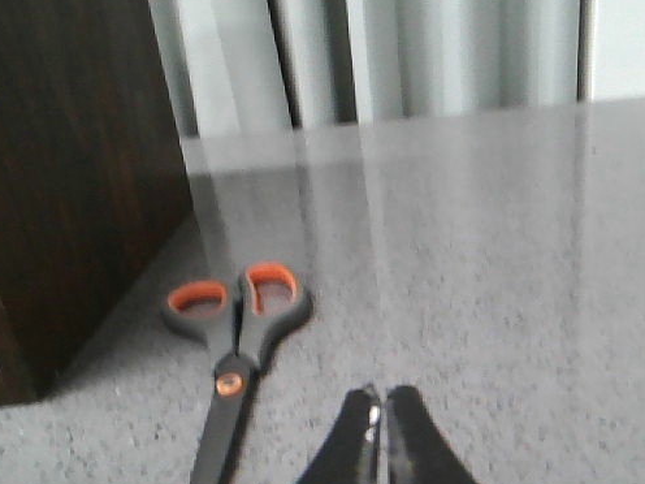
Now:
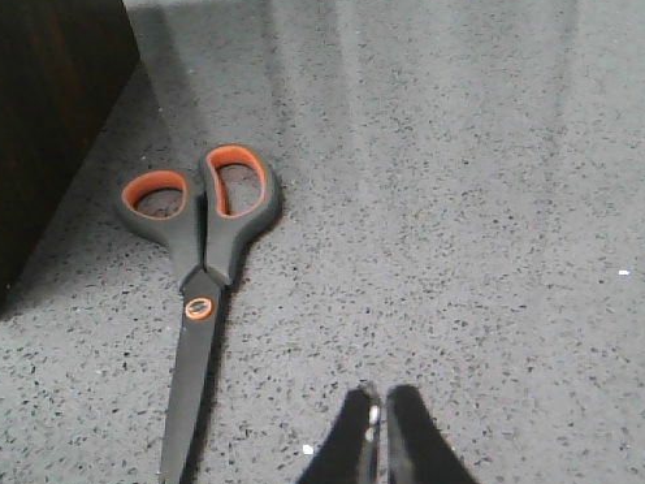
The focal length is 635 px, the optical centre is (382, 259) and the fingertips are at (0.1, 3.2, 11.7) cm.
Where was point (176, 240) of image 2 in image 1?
[213, 333]
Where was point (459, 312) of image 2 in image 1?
[473, 391]
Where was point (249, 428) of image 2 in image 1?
out of view
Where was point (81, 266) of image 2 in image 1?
[124, 357]
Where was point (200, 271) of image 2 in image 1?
[233, 356]
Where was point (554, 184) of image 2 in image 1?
[560, 292]
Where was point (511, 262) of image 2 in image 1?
[522, 352]
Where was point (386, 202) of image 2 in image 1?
[406, 307]
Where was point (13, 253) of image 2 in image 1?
[66, 344]
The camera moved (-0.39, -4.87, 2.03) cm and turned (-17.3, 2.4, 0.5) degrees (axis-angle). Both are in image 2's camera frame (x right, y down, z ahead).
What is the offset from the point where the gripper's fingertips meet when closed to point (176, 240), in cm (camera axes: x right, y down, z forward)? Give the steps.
Match in image 1: (213, 333)
Lens distortion: small
Corrected for the turn = (213, 333) rotated by (17.3, -2.4, -0.5) degrees = (182, 141)
Shift in y = 141 - 240 = -99 px
Pixels from centre = 141 - 259 = -118 px
Depth = (focal length · move down - pixels from centre · move ahead) / shift = (635 · (-4.87) - (-118) · 2.03) / (-99) = (-3092.45 - (-239.54)) / (-99) = -2852.91 / (-99) = 28.8 cm
Right of the camera = (x - centre x) · depth / focal length = (176 - 382) · 28.8 / 635 = -9.3 cm
Down from the camera = (y - centre y) · depth / focal length = (240 - 259) · 28.8 / 635 = -0.9 cm
From the fingertips = (right, down, depth) - fingertips = (-9.3, -0.9, 28.8) - (0.1, 3.2, 11.7) = (-9.4, -4.1, 17.1) cm
Would closing now pinch that exact spot? no
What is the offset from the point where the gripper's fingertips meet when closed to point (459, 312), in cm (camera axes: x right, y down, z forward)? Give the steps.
Match in image 1: (473, 391)
Lens distortion: small
Corrected for the turn = (473, 391) rotated by (17.3, -2.4, -0.5) degrees = (445, 196)
Shift in y = 196 - 312 = -116 px
Pixels from centre = 196 - 259 = -63 px
Depth = (focal length · move down - pixels from centre · move ahead) / shift = (635 · (-4.87) - (-63) · 2.03) / (-116) = (-3092.45 - (-127.89)) / (-116) = -2964.56 / (-116) = 25.6 cm
Right of the camera = (x - centre x) · depth / focal length = (459 - 382) · 25.6 / 635 = 3.1 cm
Down from the camera = (y - centre y) · depth / focal length = (312 - 259) · 25.6 / 635 = 2.1 cm
From the fingertips = (right, down, depth) - fingertips = (3.1, 2.1, 25.6) - (0.1, 3.2, 11.7) = (3.0, -1.1, 13.9) cm
Would closing now pinch that exact spot? no
